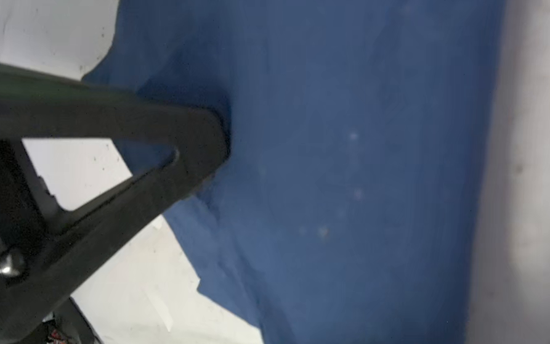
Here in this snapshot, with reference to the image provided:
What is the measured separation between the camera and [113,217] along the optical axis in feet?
0.375

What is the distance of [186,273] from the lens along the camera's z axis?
177 mm

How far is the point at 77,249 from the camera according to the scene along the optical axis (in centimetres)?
11.2

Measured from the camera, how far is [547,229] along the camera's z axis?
7.0 centimetres

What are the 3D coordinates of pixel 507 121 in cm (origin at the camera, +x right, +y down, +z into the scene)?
(4.0, -0.8, 7.1)

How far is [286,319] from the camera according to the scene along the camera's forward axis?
10.9 centimetres

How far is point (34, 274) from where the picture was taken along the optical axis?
0.357 ft

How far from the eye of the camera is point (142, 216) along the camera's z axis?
0.117m

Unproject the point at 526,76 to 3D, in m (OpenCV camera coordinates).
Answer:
(0.041, -0.014, 0.067)

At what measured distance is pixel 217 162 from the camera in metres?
0.121

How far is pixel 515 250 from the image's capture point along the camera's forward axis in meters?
0.075

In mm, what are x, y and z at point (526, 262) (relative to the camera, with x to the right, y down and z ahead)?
(46, 16, 74)

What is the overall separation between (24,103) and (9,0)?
0.914 ft
